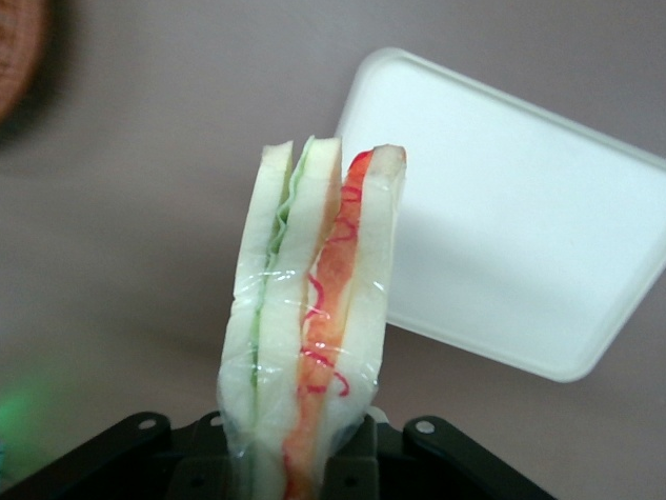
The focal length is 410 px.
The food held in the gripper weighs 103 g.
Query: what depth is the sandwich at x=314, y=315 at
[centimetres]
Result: 10.2 cm
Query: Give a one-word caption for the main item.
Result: Sandwich
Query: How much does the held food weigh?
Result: 103 g
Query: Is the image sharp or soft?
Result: Soft, slightly blurry
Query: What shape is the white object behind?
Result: Rectangle with rounded corners
